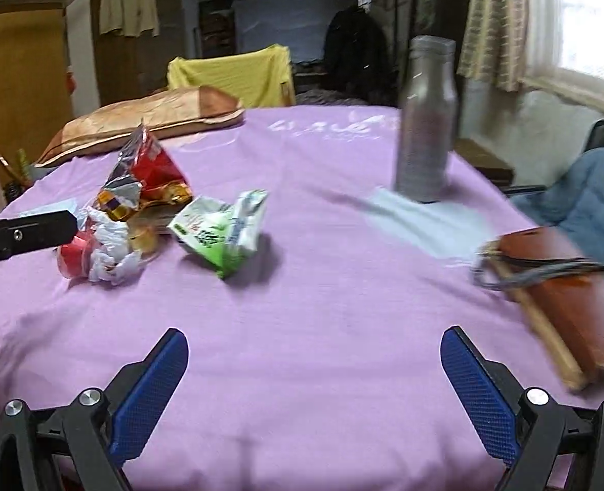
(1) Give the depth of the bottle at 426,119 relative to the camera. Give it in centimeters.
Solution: Around 33.5 centimeters.
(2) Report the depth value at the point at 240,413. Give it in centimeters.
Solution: Around 16.7 centimeters.
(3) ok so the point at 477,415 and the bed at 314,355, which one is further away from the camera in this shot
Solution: The bed at 314,355.
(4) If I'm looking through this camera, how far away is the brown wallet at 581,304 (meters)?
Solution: Around 0.158 meters.
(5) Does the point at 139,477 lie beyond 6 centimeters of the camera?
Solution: Yes.
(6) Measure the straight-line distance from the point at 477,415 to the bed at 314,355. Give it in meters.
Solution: Around 0.141 meters.
